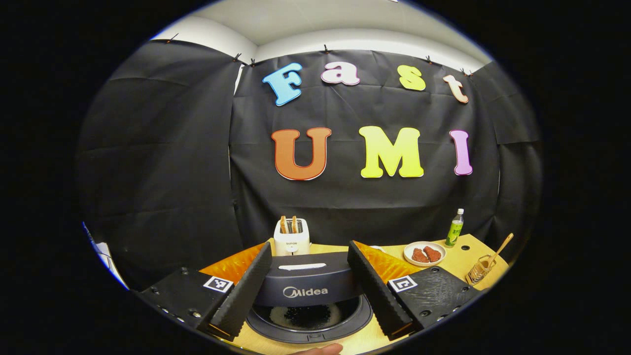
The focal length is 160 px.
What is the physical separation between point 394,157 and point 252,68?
44.59 inches

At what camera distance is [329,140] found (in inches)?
29.03

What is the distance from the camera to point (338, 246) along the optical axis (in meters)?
0.638

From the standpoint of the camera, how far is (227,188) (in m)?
0.796

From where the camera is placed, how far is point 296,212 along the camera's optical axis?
0.770 m

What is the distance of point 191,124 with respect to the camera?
581 mm

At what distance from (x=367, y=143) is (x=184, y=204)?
0.977 metres

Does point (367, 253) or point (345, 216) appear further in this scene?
point (345, 216)

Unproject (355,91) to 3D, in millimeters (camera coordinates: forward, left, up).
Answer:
(704, -217, 517)

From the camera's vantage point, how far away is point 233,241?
2.610 feet

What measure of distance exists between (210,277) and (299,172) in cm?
70.5

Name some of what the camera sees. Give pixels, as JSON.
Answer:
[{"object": "half-lowered rice cooker", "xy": [309, 301]}]

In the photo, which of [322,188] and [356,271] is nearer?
[356,271]

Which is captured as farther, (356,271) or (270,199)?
(270,199)

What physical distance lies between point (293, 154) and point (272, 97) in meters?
0.426

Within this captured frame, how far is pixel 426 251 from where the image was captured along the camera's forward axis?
0.448 metres

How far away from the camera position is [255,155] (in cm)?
79.2

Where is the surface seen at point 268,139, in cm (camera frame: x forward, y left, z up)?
(78.5, 24.5, 22.5)
